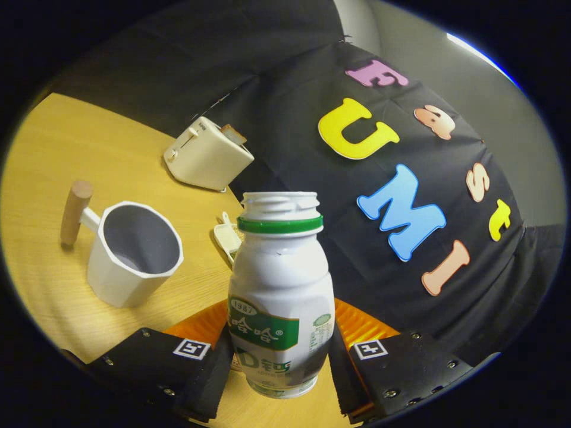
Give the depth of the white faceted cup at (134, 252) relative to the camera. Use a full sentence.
The photo places the white faceted cup at (134, 252) at a depth of 15.1 cm.

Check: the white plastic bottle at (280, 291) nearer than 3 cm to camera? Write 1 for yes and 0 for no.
0

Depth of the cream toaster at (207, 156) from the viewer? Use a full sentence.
The depth of the cream toaster at (207, 156) is 41.0 cm.

